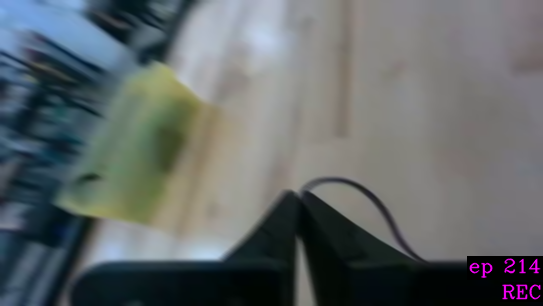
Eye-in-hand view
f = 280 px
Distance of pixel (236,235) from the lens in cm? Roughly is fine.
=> approximately 21 cm
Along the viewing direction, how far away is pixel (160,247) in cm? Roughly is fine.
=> approximately 26 cm
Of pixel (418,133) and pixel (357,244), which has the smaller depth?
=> pixel (357,244)
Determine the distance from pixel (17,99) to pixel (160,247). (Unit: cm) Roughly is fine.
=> approximately 308 cm
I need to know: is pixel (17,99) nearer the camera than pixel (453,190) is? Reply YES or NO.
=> NO
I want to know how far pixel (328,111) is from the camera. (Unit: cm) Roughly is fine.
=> approximately 20 cm
